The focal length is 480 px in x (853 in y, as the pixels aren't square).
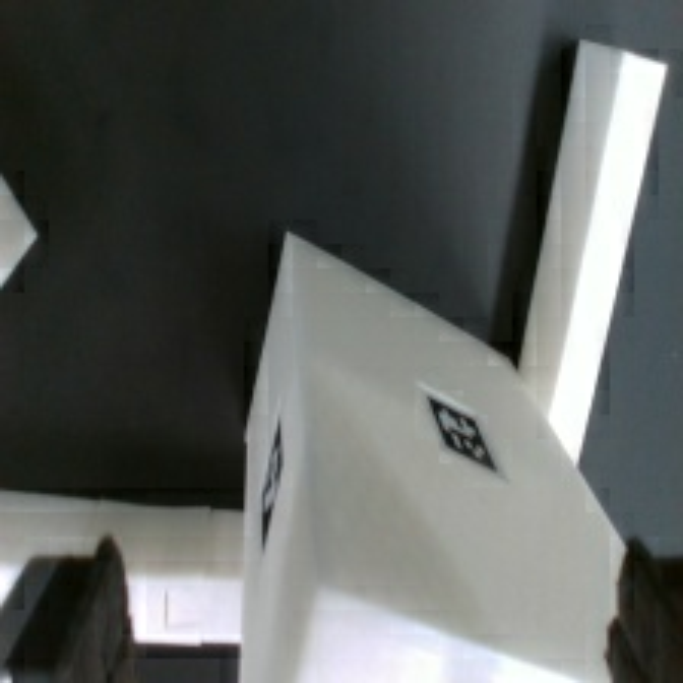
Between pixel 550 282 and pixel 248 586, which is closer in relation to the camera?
pixel 248 586

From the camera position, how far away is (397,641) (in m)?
0.099

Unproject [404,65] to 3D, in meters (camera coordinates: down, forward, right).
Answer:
(-0.065, 0.206, 0.025)

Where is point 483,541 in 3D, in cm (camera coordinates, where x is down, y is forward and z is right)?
(3.1, 12.9, 3.7)

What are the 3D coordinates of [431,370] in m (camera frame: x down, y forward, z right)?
(0.008, 0.187, 0.033)

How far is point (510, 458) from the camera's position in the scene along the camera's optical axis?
169 mm

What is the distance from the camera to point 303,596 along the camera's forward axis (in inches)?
3.86

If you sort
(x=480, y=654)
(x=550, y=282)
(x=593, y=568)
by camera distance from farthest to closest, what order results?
(x=550, y=282) → (x=593, y=568) → (x=480, y=654)

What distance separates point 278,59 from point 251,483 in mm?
98

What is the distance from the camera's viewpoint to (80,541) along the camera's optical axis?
0.696 ft

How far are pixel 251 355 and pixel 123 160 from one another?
0.231 feet

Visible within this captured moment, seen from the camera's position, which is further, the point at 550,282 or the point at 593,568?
the point at 550,282

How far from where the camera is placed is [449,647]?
0.102 m

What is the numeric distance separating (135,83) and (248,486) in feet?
0.332

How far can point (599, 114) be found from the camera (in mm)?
200

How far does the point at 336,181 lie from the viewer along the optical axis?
0.695ft

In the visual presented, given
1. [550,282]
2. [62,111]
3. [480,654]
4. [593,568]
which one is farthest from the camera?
[550,282]

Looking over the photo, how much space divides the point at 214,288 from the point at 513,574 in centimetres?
14.3

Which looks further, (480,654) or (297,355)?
(297,355)

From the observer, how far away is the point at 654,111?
0.644ft

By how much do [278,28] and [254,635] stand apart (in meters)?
0.131

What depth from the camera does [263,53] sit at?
196 millimetres

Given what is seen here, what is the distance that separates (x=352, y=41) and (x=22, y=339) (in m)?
0.157
